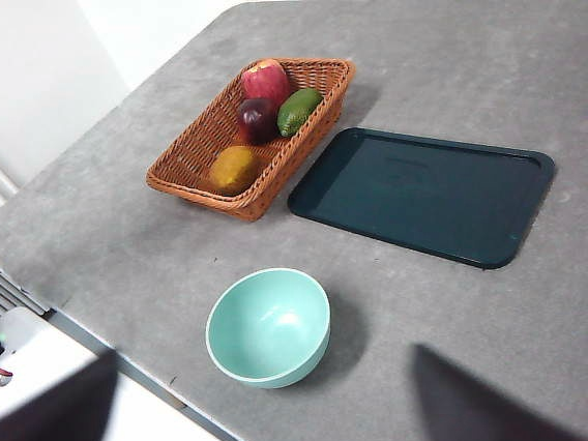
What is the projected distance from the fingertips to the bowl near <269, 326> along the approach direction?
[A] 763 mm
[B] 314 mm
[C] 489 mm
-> B
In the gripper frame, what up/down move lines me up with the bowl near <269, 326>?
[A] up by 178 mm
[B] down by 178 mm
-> B
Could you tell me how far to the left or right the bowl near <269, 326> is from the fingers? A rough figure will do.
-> right by 4 mm
